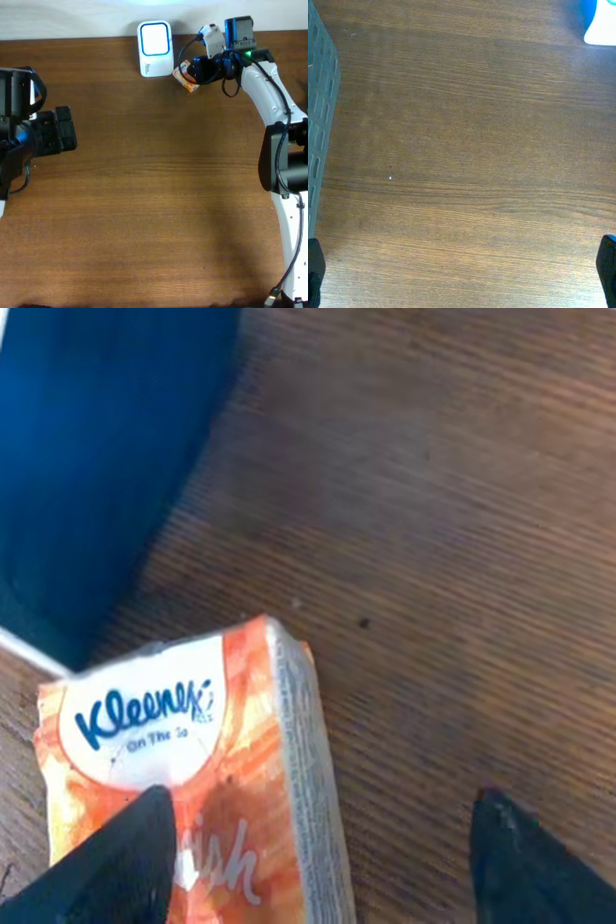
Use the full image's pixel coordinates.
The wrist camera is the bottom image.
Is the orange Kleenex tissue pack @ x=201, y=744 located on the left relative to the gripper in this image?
Yes
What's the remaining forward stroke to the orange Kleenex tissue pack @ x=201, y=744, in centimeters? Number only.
0.7
